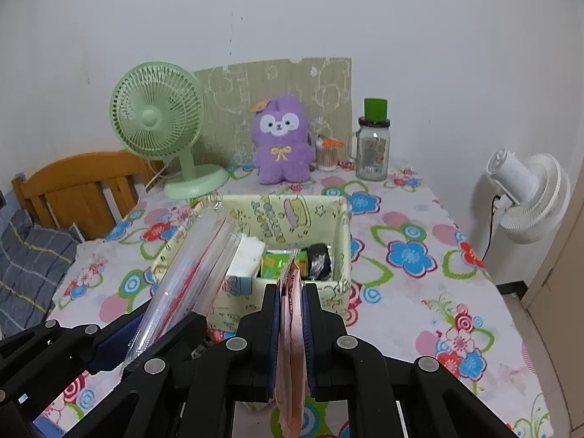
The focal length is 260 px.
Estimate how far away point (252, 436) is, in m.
0.180
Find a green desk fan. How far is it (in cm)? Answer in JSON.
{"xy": [159, 121], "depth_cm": 43.1}
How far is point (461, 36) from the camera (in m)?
0.452
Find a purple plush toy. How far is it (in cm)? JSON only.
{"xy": [280, 143], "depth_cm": 55.9}
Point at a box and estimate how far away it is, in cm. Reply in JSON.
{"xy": [343, 232], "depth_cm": 26.6}
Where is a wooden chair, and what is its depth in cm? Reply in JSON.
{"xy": [78, 185], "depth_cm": 72.9}
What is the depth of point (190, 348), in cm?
10.5
